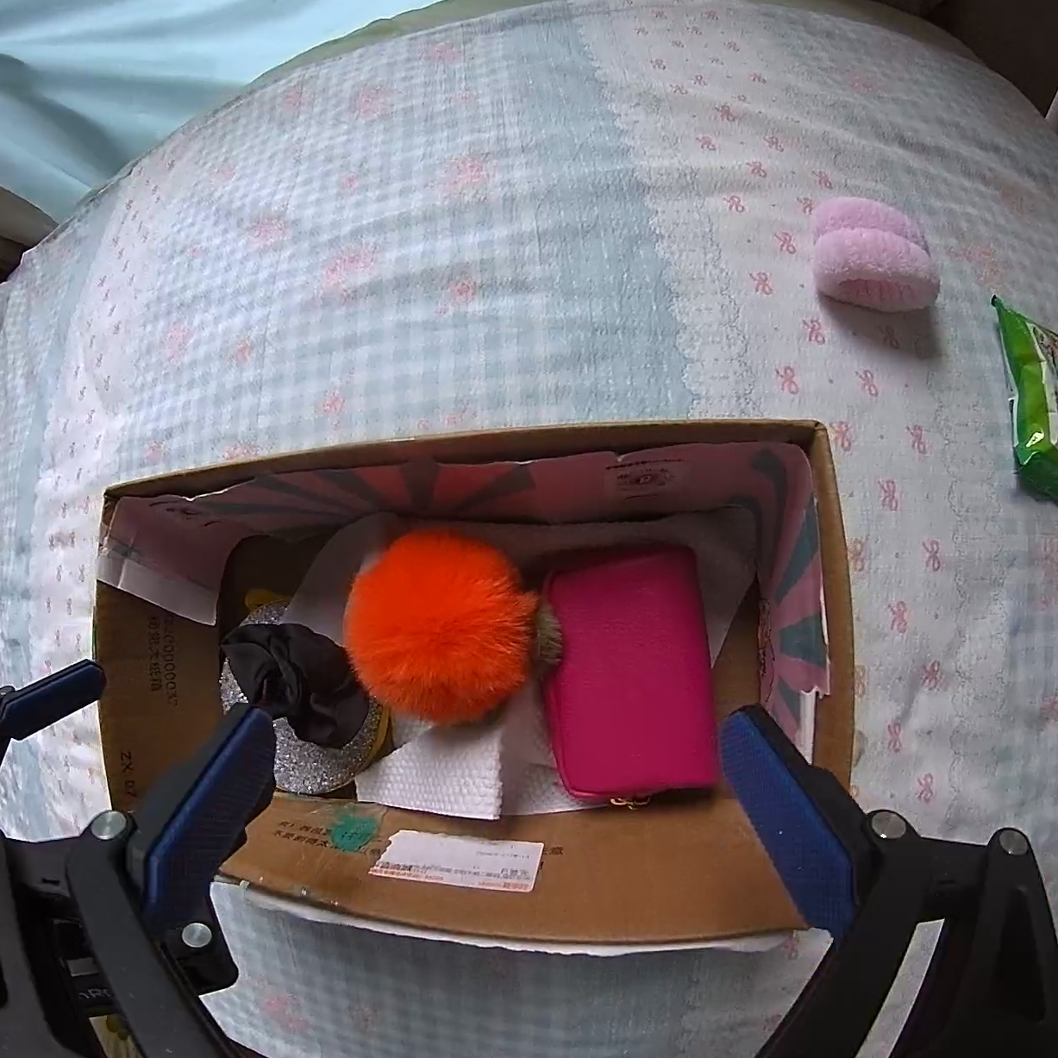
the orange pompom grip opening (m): 0.07
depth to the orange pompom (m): 0.18
